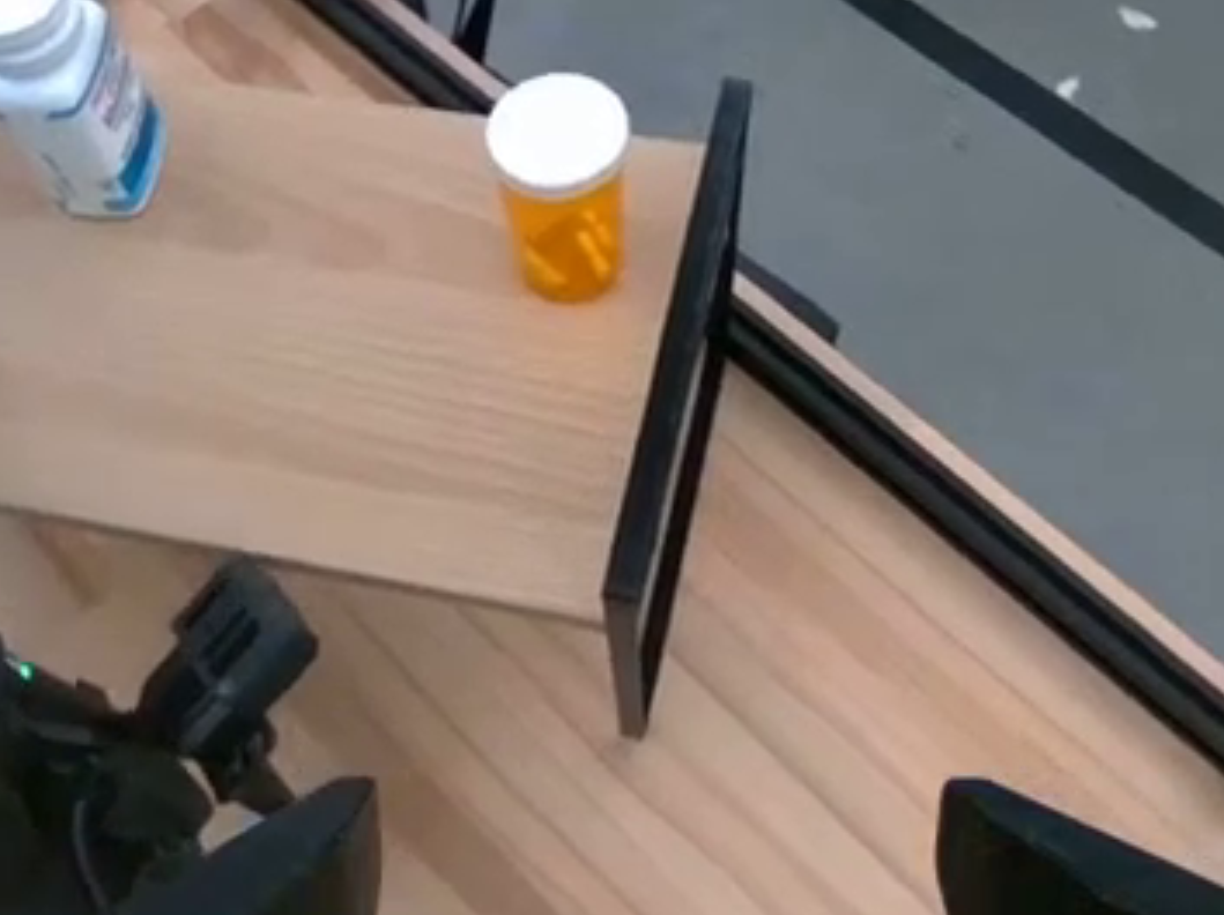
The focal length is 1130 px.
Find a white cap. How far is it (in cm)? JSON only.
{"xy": [556, 133], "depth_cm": 35.2}
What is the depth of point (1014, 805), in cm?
9.7
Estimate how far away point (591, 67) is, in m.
1.717
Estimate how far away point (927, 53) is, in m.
1.688
